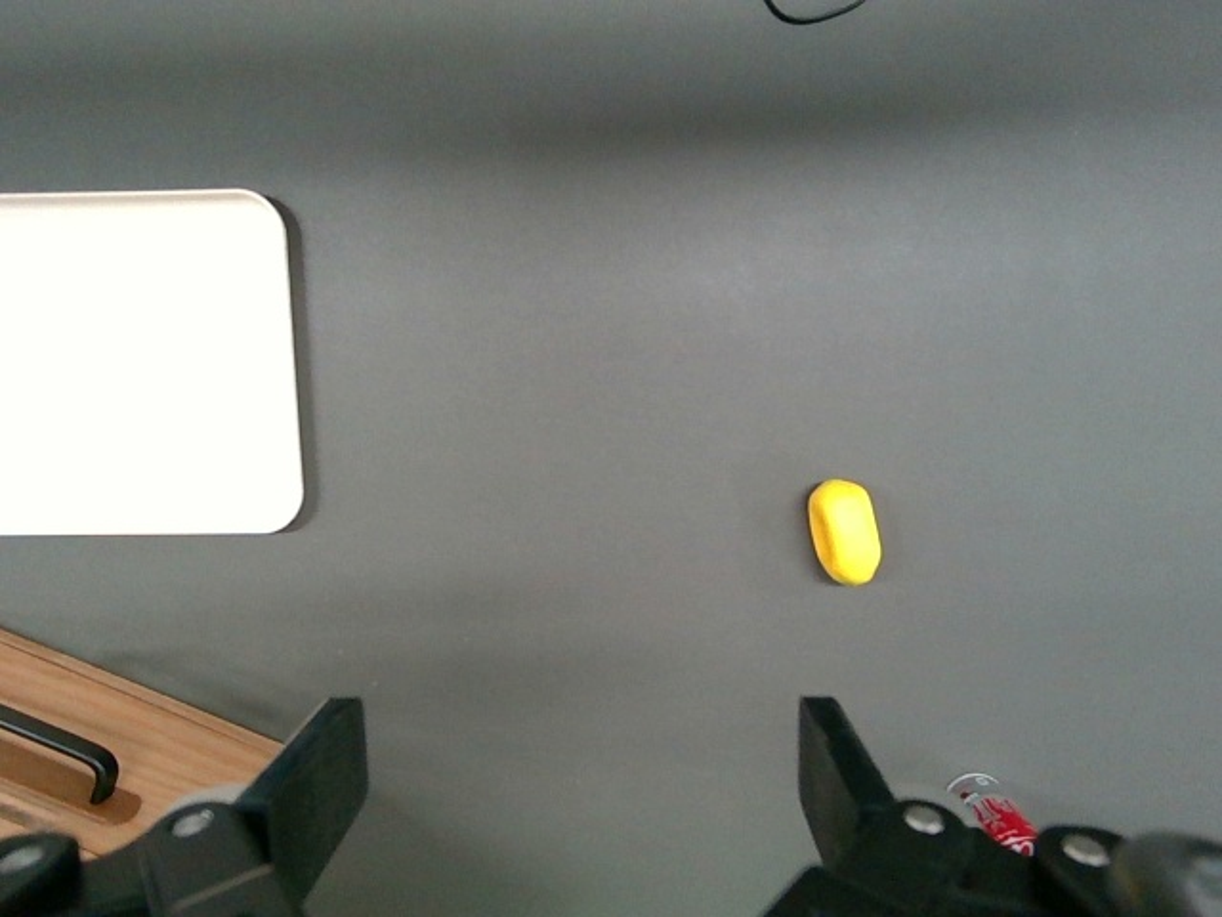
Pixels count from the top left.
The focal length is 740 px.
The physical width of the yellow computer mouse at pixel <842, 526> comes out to 5 cm.
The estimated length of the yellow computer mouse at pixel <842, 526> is 8 cm.
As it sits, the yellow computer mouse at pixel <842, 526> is 4 cm tall.
